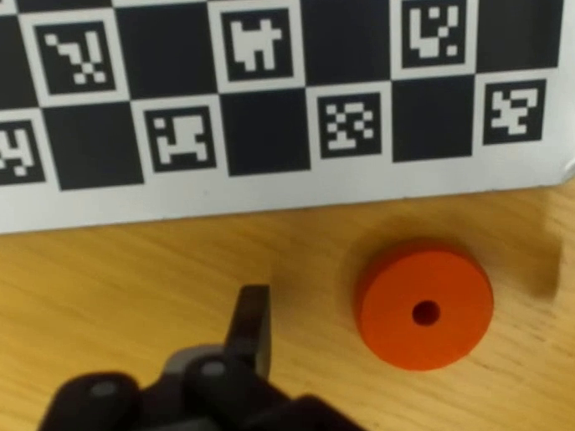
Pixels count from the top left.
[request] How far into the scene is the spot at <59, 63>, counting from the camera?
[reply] It's 14 cm away.
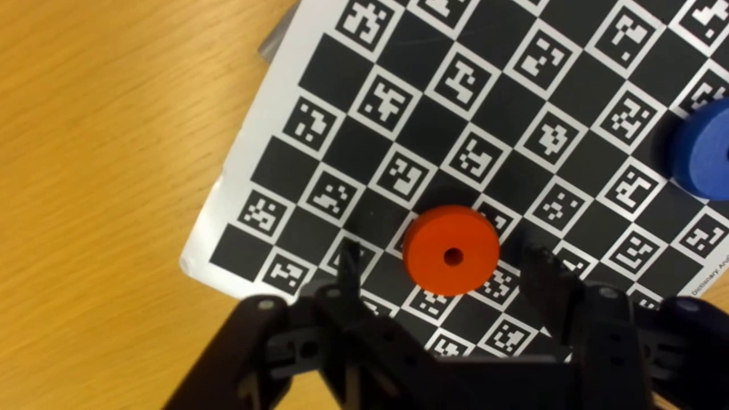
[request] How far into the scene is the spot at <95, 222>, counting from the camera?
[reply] It's 19 cm away.
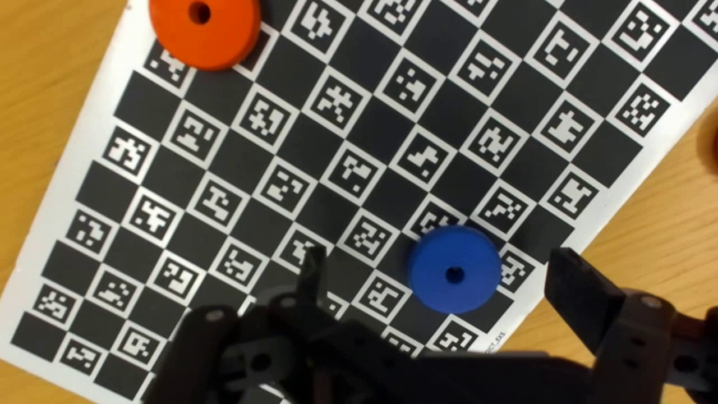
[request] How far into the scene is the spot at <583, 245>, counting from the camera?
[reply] It's 17 cm away.
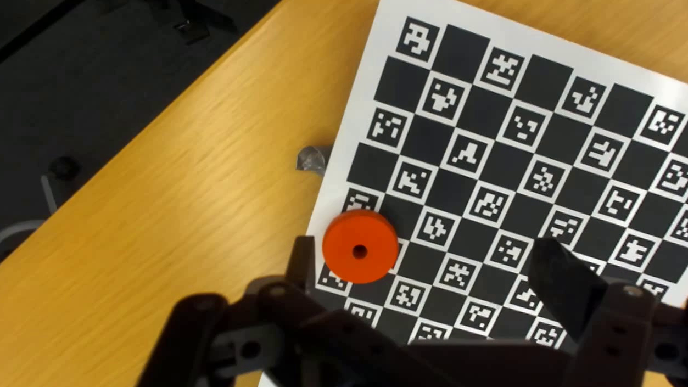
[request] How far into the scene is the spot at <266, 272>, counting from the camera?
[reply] It's 24 cm away.
